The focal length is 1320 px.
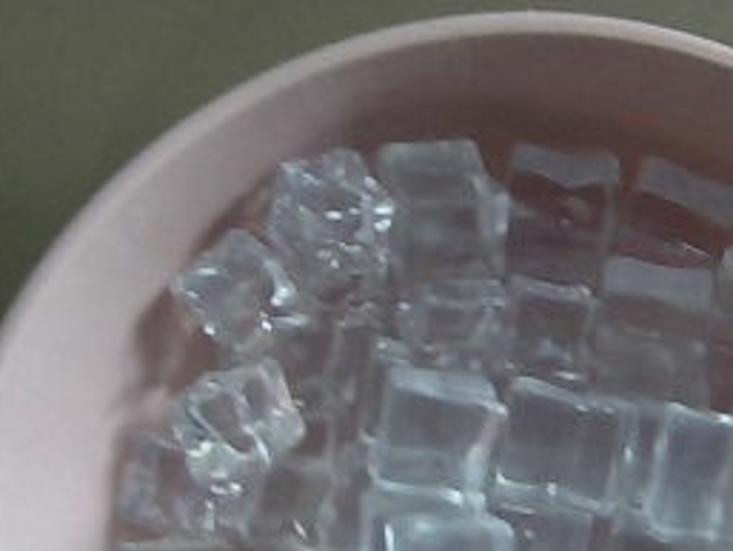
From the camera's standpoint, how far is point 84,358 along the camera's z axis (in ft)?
0.832

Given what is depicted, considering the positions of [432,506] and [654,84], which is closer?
[654,84]

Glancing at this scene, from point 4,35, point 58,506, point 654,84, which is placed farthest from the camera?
point 4,35

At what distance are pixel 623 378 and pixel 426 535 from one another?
51mm

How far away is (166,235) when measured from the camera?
0.252 meters

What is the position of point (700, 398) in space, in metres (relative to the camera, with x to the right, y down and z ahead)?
(0.068, 0.025, 0.263)

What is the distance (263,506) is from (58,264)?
74 millimetres

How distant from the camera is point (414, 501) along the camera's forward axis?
0.872 feet

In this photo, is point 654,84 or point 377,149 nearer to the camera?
point 654,84

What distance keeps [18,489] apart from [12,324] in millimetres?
36

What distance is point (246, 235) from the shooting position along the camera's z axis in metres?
0.268

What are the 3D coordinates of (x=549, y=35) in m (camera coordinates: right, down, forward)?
(0.030, -0.040, 0.219)

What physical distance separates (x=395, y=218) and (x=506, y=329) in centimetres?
3.2

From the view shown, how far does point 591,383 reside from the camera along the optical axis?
0.265 m

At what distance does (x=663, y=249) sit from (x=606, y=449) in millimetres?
42

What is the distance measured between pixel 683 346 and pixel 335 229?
74 mm

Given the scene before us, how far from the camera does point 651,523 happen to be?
0.858ft

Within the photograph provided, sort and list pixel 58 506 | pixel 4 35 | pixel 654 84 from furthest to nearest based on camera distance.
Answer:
pixel 4 35 > pixel 58 506 > pixel 654 84

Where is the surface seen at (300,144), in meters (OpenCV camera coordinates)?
(-0.012, -0.025, 0.253)

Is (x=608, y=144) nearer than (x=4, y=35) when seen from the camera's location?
Yes

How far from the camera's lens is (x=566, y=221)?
27.1 cm

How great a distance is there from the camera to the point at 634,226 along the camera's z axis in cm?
27.1

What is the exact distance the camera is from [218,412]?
10.73 inches
